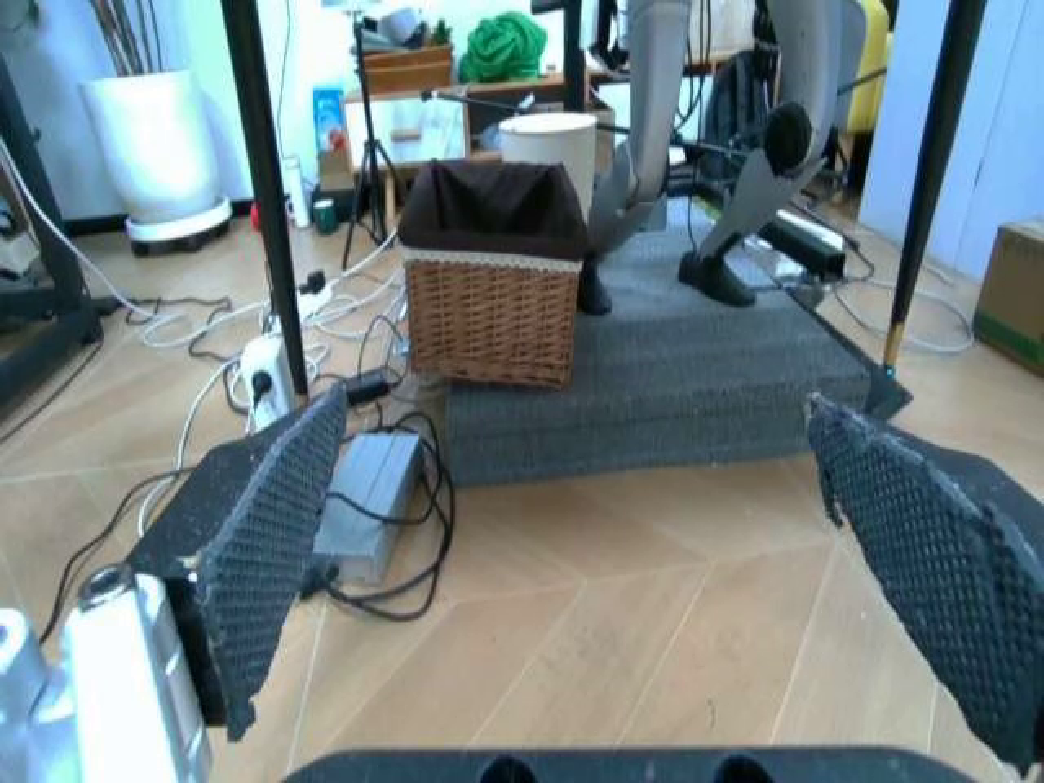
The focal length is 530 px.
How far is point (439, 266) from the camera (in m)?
0.89
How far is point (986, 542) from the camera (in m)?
0.08
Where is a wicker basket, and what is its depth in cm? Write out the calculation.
Pixel: (491, 317)
Edge pixels: (409, 311), (574, 324)
Size in the image = √((574 − 409)² + (324 − 311)²) = 166 px
True size ≈ 29.0 cm
Distance = focal length × true size / size in the image = 530 × 29.0 / 166 = 92.6 cm
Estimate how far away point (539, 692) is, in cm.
68.5
